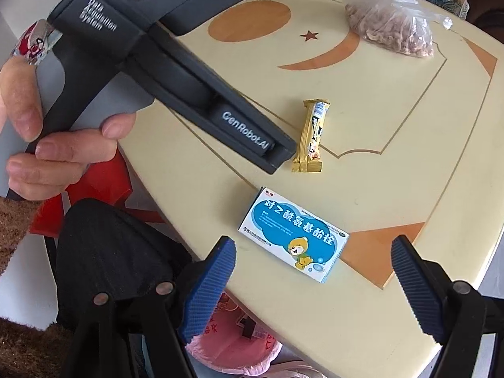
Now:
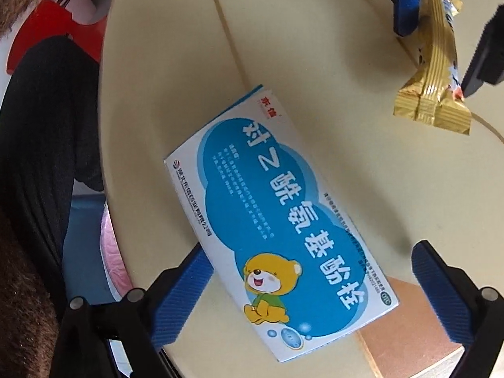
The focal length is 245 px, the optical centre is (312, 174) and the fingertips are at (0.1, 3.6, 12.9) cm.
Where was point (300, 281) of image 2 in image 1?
[308, 243]
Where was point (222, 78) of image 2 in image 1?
[241, 189]
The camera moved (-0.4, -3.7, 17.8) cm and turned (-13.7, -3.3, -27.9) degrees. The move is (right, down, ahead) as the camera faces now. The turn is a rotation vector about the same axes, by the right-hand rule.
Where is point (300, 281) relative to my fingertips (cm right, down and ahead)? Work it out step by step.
In image 1: (308, 243)
Lens distortion: small
Corrected for the turn = (308, 243) rotated by (13.7, 3.3, 27.9) degrees = (305, 179)
Parallax in y = 179 − 281 = -102 px
Pixels from centre = 179 − 174 = 5 px
Depth = (focal length × move down − pixels from centre × move ahead) ÷ parallax = (245 × (-3.7) − 5 × 17.8) ÷ (-102) = (-906.5 − 89) ÷ (-102) = -995.5 ÷ (-102) = 9.8 cm
Right of the camera ≈ -0.5 cm
Down from the camera ≈ 4.5 cm
From the fingertips = (right, down, depth) − fingertips = (-0.5, 4.5, 9.8) − (0.1, 3.6, 12.9) = (-0.6, 0.9, -3.1) cm
Between the fingers? maybe
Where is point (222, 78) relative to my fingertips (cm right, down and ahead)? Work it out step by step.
In image 1: (241, 189)
Lens distortion: too large to triangulate
Estimated depth ≈ 13.1 cm
Right of the camera ≈ -5.3 cm
Down from the camera ≈ -5.7 cm
From the fingertips = (right, down, depth) − fingertips = (-5.3, -5.7, 13.1) − (0.1, 3.6, 12.9) = (-5.4, -9.3, 0.2) cm
Between the fingers? no
